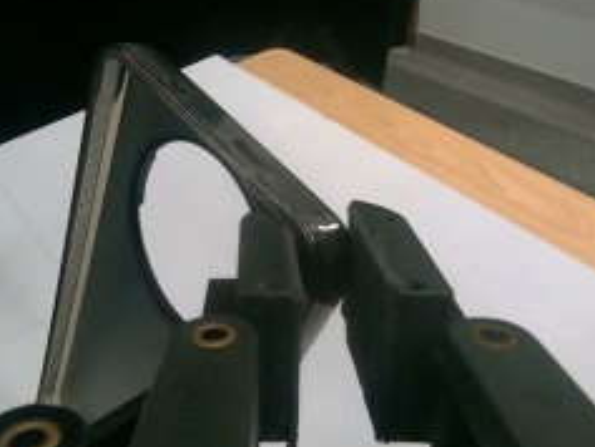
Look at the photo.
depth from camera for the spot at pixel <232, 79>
0.624 meters.

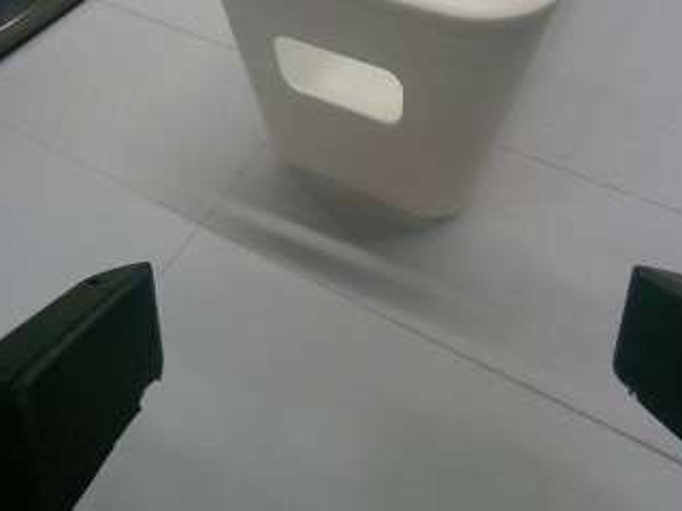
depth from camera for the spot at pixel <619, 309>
0.166 meters.

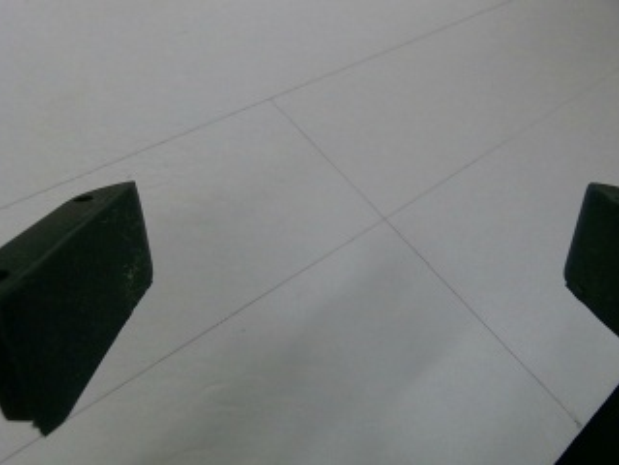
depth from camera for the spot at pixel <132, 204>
0.086 meters.

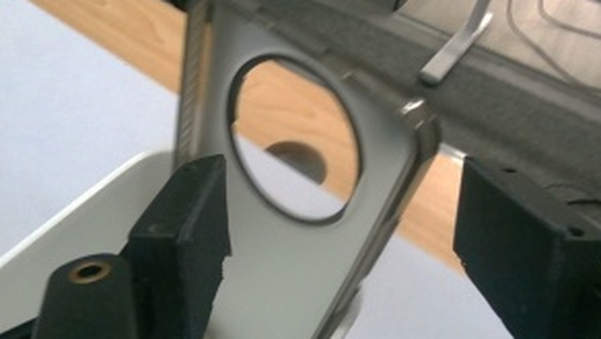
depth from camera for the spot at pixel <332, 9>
1.588 meters.

